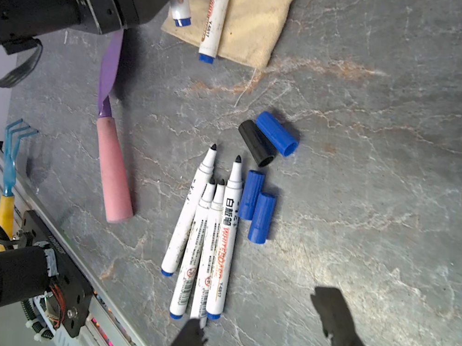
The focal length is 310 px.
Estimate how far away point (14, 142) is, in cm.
49.1
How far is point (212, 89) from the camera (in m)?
0.27
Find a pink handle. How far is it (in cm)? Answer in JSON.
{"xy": [114, 180], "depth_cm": 31.5}
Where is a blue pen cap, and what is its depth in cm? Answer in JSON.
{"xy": [256, 176], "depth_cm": 23.0}
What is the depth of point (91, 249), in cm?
38.0
